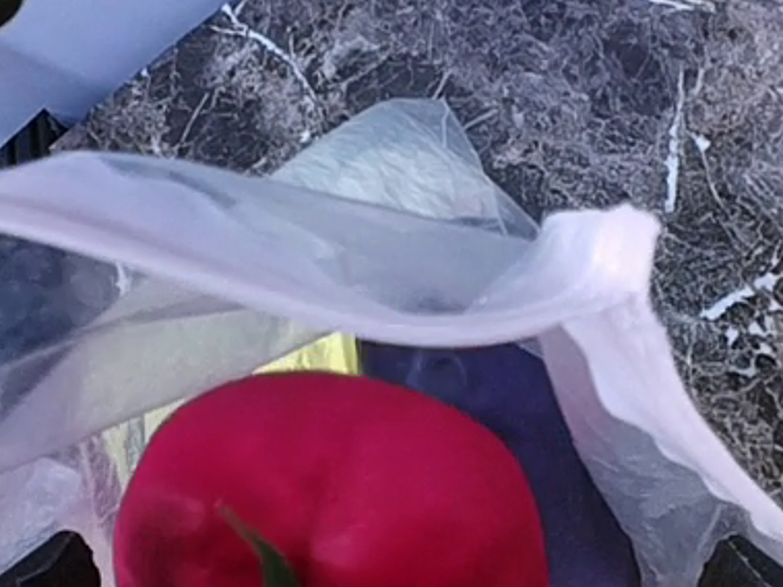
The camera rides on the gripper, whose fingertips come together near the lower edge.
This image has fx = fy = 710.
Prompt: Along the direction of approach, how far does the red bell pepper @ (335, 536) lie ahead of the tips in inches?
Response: Close to 0.3 inches.

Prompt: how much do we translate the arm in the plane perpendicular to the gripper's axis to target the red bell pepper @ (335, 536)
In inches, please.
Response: Shift 0.4 inches to the left and 0.1 inches up.

